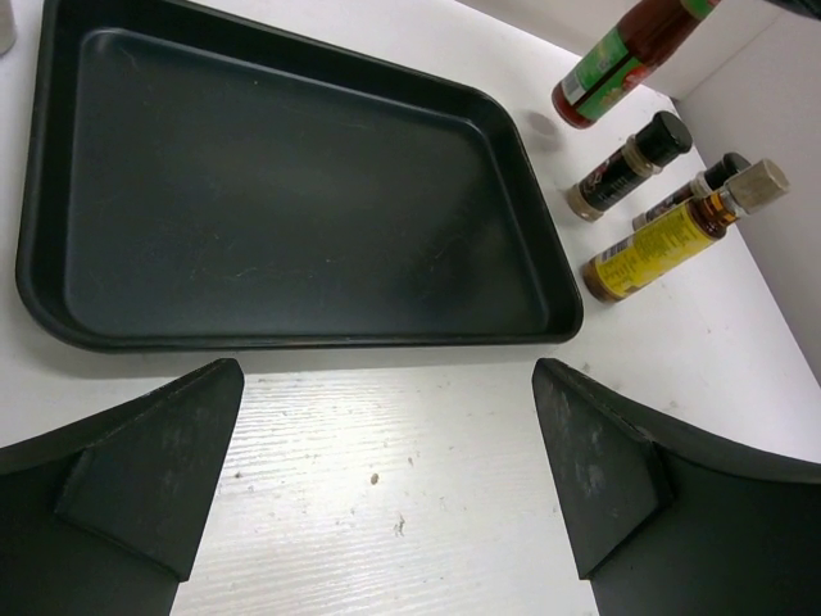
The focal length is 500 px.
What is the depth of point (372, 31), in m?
0.44
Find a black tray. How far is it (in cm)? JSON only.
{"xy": [244, 185], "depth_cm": 30.6}
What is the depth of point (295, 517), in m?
0.24
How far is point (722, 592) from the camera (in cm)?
6.6
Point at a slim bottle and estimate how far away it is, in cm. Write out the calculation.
Pixel: (645, 37)
Edge pixels: (611, 30), (652, 70)
Size in the image = sqrt((652 - 611)**2 + (70 - 30)**2) = 57 px
True size ~ 4.7 cm
Depth = focal length * true size / size in the image = 500 * 4.7 / 57 = 41.2 cm
